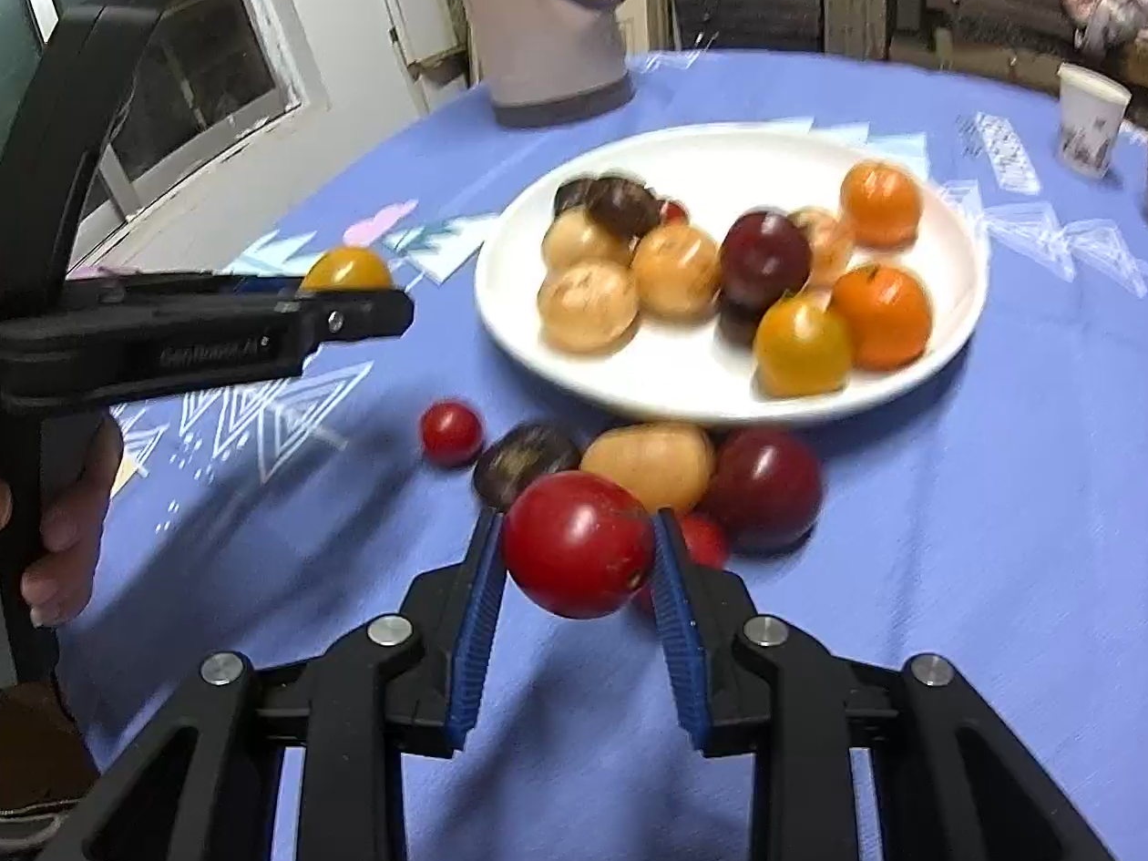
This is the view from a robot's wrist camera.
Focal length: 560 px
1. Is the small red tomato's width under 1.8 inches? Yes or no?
Yes
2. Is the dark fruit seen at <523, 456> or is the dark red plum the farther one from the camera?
dark fruit
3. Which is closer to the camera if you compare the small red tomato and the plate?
small red tomato
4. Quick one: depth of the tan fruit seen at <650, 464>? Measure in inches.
6.7
